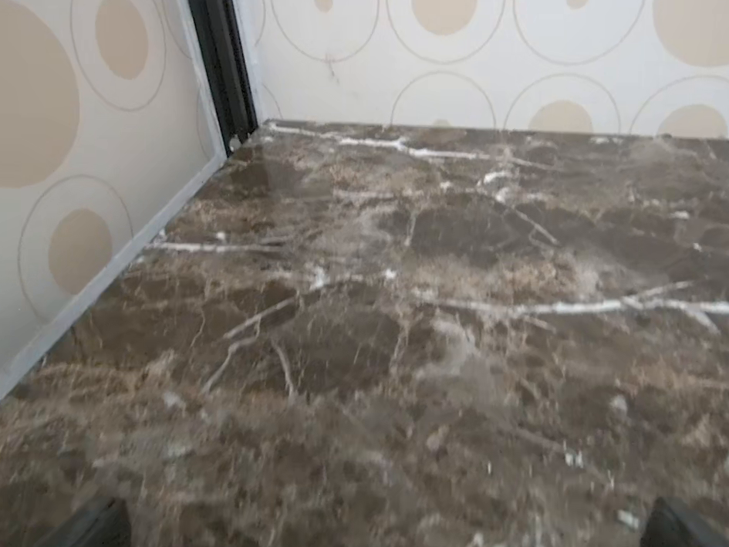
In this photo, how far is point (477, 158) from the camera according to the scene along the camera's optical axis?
41.4 centimetres

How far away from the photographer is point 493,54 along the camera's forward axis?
1.492 ft

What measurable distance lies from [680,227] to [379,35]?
0.987 ft

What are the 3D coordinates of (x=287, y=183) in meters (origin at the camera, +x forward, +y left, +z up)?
(0.411, 0.060, 0.068)

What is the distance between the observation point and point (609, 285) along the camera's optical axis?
0.29m

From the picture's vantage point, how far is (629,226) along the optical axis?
331 mm

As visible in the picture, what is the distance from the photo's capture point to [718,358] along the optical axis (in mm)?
248

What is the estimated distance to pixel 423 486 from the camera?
21.7 cm

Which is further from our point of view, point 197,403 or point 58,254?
point 58,254

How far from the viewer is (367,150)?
1.440ft

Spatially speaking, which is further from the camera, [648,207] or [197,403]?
[648,207]

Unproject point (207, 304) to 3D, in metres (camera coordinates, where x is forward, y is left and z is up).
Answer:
(0.311, 0.091, -0.016)

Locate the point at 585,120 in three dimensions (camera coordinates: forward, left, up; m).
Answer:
(0.466, -0.206, 0.134)

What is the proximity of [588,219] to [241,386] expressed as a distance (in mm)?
239

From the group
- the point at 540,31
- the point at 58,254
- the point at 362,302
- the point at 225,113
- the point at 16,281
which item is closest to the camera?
the point at 362,302

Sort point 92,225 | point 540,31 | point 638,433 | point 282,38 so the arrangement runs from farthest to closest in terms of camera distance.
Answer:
1. point 282,38
2. point 540,31
3. point 92,225
4. point 638,433

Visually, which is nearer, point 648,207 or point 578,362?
point 578,362

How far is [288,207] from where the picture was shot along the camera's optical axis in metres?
0.38

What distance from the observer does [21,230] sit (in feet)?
1.12

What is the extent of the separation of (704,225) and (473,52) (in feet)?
0.79

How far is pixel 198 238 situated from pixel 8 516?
18.1 centimetres

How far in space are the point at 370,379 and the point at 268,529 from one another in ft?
0.25

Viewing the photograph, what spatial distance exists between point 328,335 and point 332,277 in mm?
47
